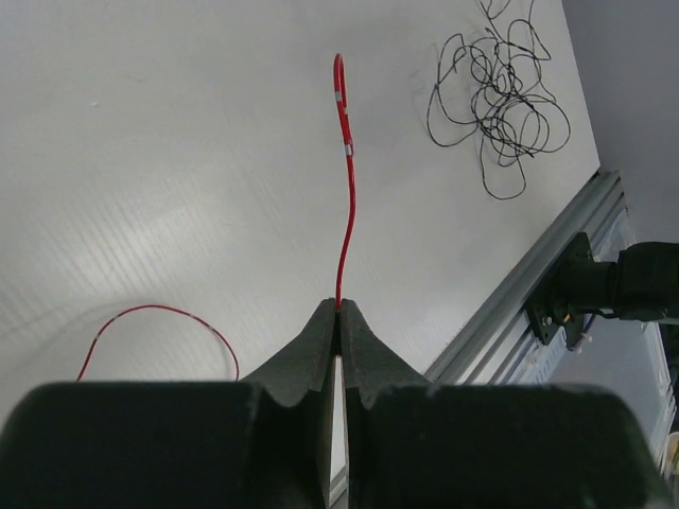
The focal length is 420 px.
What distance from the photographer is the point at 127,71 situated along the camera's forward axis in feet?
0.789

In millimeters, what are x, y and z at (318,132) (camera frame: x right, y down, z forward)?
(-18, -101, 326)

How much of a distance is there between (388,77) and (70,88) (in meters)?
0.254

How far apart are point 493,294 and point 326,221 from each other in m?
0.252

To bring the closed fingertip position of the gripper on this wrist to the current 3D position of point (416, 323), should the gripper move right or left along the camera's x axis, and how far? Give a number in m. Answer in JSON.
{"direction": "right", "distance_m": 0.072}

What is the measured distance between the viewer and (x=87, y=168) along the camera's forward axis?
22.7 cm

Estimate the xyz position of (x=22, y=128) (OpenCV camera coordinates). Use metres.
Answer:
(-0.162, -0.067, 0.209)

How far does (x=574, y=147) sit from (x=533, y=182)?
0.150 metres

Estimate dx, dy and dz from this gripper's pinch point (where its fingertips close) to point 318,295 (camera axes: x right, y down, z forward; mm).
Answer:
(-16, 9, 173)

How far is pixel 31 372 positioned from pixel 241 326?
11.6 cm

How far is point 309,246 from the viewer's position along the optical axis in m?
0.318

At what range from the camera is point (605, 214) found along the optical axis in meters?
0.689

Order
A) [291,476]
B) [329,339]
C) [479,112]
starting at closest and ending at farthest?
[291,476], [329,339], [479,112]

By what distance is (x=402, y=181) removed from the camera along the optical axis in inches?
15.13

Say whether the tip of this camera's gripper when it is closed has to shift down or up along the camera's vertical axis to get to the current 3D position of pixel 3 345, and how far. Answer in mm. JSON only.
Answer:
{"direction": "down", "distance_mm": 24}

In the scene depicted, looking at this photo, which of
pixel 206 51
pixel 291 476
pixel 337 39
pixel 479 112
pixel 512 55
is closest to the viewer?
pixel 291 476

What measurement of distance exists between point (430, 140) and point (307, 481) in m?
0.393

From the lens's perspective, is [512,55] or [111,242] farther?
[512,55]

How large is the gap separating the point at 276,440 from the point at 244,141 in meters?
0.271

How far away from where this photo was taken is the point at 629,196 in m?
0.747

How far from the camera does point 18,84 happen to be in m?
0.209

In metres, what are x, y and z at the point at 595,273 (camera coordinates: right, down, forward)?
(0.324, 0.015, 0.527)

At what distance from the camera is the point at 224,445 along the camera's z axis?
0.031 metres

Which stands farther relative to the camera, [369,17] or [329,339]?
[369,17]

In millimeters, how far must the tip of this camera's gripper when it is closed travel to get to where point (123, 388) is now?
117

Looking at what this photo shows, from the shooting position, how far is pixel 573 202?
0.631 meters

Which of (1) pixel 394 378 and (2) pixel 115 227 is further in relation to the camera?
(2) pixel 115 227
